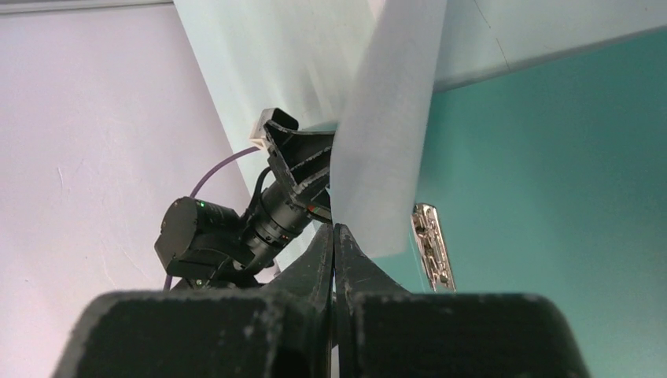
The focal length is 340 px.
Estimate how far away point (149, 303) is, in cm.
3.4
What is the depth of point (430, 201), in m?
0.354
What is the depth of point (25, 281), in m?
0.623
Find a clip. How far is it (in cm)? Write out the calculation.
Pixel: (434, 247)
Edge pixels: (420, 203), (441, 285)
Size in pixels = √((441 − 420)² + (285 − 203)²) = 85 px
Actual size ≈ 9.8 cm
Depth = focal length × actual size / size in pixels = 340 × 9.8 / 85 = 39.2 cm
